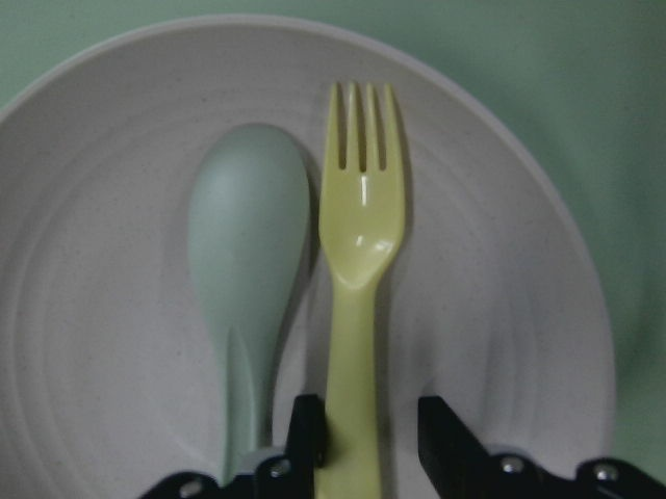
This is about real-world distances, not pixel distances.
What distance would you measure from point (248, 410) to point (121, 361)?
0.155 feet

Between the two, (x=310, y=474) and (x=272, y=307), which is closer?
(x=310, y=474)

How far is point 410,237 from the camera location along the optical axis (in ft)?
0.483

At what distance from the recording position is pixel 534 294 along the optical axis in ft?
0.436

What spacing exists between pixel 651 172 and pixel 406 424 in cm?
10.7

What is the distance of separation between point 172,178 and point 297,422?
83 millimetres

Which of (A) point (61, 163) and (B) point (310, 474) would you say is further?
(A) point (61, 163)

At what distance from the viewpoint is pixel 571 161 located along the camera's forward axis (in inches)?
5.75

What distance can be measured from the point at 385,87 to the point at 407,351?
3.10 inches

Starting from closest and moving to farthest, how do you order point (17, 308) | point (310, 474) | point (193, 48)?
point (310, 474) < point (193, 48) < point (17, 308)

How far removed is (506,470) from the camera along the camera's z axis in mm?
103

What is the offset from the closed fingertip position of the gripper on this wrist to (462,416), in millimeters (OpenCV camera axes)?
(28, -6, -10)

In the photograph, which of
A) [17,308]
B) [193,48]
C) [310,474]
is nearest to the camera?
[310,474]

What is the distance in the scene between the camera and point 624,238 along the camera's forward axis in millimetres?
146

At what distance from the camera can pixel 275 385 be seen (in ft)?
0.501

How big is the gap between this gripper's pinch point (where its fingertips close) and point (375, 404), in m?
0.017

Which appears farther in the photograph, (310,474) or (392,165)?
(392,165)

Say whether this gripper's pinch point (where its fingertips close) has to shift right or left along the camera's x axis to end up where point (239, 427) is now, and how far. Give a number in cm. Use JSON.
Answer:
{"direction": "left", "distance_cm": 4.1}

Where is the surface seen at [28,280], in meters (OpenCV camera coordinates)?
(-0.097, 0.009, 0.153)

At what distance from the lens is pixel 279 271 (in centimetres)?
14.3

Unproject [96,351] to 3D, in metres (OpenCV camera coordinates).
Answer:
(-0.078, 0.033, 0.159)

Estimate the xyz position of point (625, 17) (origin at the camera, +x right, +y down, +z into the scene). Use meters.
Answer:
(0.086, -0.069, 0.141)

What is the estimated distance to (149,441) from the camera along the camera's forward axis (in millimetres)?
160

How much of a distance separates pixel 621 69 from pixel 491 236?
0.065 m

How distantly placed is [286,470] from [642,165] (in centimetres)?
13.2

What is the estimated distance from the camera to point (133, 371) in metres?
0.159
